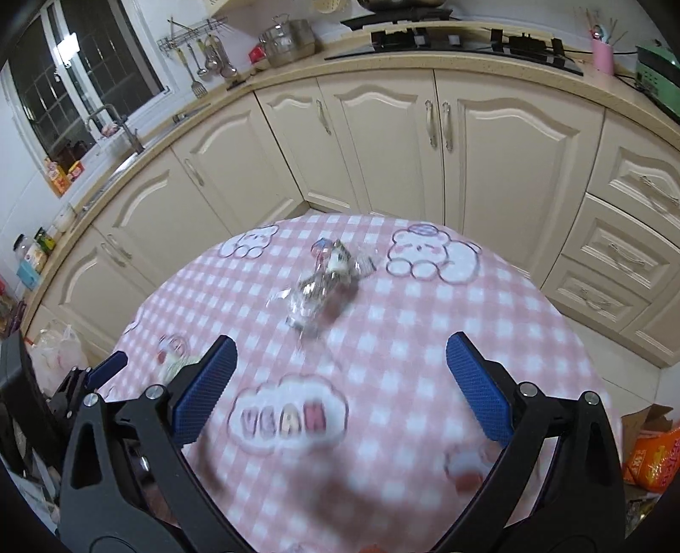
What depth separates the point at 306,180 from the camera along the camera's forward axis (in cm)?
123.1

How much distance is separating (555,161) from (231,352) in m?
0.671

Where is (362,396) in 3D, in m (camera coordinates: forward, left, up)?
(0.158, -0.014, -0.089)

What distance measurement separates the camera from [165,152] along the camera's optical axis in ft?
2.528

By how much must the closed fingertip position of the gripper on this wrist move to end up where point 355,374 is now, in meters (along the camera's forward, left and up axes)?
(0.040, -0.009, -0.040)

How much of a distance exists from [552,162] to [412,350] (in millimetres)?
577

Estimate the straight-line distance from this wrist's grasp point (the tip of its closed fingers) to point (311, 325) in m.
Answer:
0.079

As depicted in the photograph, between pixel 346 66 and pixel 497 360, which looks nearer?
pixel 497 360

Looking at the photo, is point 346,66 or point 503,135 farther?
point 346,66

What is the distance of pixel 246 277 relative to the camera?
25.8cm

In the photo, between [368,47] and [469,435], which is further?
[368,47]

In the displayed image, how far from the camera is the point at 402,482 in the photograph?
11.4 cm

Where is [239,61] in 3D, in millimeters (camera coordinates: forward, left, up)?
(1205, 652, 1278)

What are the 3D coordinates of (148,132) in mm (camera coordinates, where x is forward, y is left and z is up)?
(1051, 1094, 734)

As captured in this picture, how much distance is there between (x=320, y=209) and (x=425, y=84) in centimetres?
95.8

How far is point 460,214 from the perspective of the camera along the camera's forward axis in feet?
2.509

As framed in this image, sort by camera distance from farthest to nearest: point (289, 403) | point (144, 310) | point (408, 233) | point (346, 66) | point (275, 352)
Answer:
point (346, 66) > point (144, 310) > point (408, 233) > point (275, 352) > point (289, 403)

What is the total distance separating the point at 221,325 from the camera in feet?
0.753

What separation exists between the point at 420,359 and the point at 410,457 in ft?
0.220

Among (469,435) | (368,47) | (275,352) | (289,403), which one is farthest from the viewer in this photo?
(368,47)

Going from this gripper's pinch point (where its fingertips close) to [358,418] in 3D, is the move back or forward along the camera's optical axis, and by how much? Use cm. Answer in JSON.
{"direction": "forward", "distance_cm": 2.0}

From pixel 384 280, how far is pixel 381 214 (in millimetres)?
893

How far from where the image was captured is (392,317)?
0.187 meters

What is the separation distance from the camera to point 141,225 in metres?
0.797

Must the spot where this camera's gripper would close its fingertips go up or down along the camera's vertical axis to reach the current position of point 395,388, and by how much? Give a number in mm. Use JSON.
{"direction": "down", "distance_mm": 46}

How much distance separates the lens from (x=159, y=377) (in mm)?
208

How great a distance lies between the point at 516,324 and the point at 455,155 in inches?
23.62
